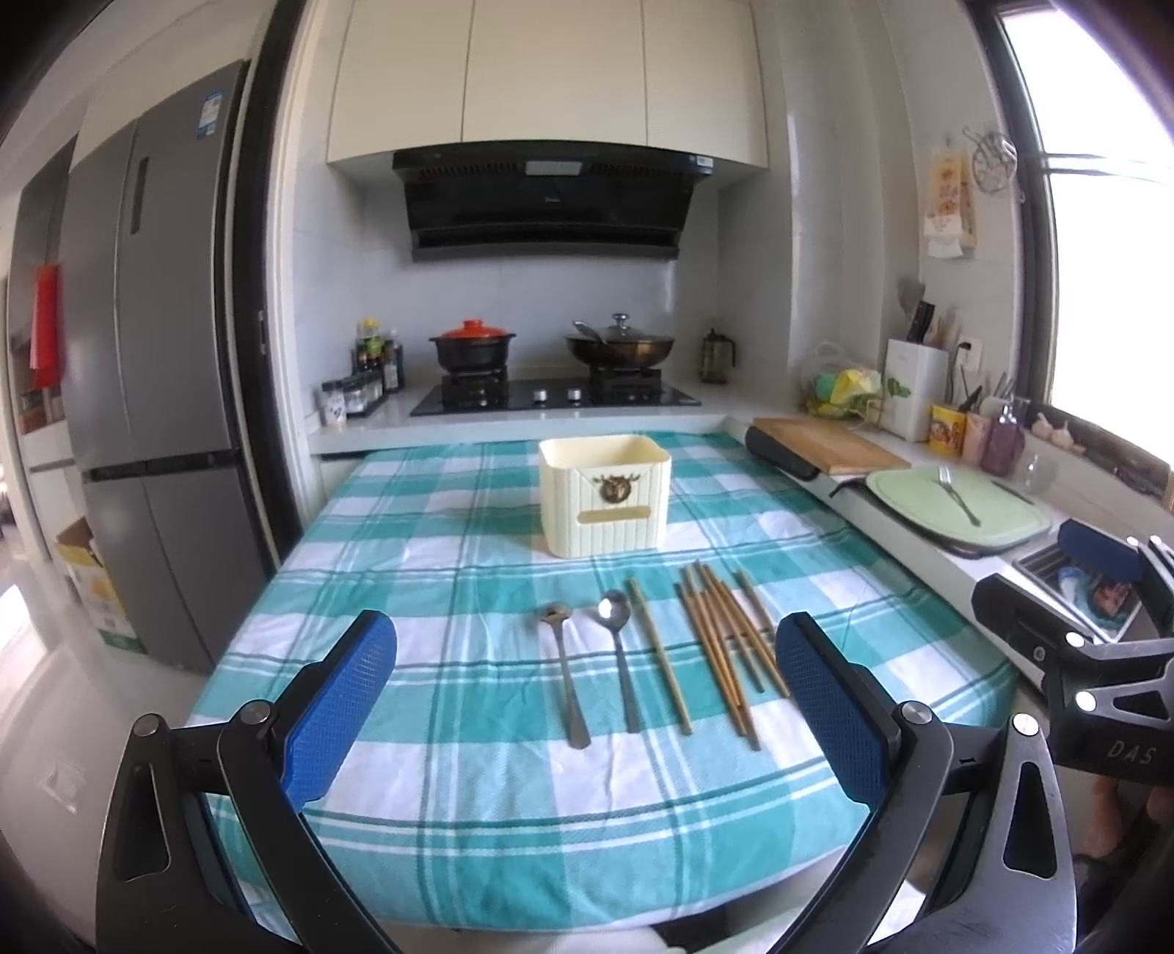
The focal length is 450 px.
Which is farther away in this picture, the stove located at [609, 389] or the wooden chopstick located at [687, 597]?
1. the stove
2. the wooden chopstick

1

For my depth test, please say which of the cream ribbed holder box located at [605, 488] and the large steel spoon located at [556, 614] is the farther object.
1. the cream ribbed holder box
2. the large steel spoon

1

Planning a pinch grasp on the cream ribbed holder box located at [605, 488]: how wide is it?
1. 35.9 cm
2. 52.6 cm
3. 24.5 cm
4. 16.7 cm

4

